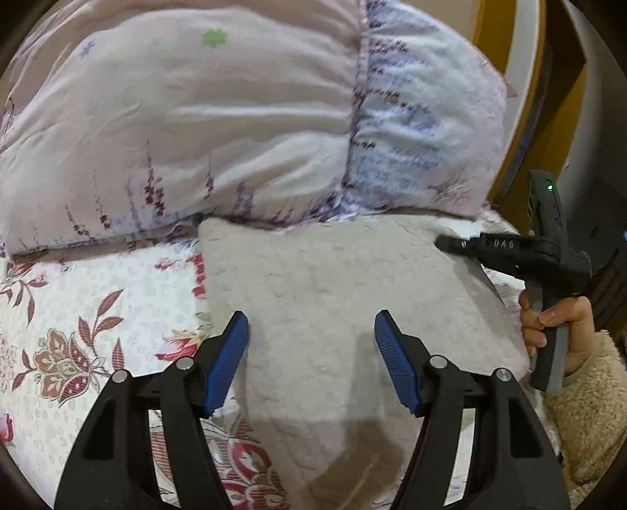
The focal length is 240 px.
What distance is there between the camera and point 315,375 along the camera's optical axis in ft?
0.395

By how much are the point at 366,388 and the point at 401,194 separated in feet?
1.027

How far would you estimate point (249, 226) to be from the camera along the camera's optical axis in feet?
0.868

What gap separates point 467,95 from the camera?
0.282 meters

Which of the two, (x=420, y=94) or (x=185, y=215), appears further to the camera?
(x=420, y=94)

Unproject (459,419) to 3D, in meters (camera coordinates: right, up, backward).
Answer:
(0.041, -0.045, -0.047)

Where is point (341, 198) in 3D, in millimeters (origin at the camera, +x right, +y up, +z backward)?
(39, 79, -316)

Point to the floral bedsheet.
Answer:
(78,314)

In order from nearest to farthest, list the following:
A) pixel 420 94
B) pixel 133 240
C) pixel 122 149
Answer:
pixel 122 149 < pixel 133 240 < pixel 420 94

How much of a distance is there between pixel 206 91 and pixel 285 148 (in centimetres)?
10.3

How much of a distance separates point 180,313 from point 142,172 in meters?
0.129

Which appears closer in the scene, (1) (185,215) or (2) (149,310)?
(2) (149,310)

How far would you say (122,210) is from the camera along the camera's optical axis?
17.9cm

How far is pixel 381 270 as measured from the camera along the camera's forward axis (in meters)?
0.198

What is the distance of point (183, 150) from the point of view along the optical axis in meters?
0.178

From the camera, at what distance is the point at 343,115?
269mm

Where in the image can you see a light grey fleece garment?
(329,297)

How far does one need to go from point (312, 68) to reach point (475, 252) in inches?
10.43

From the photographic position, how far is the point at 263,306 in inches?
5.93
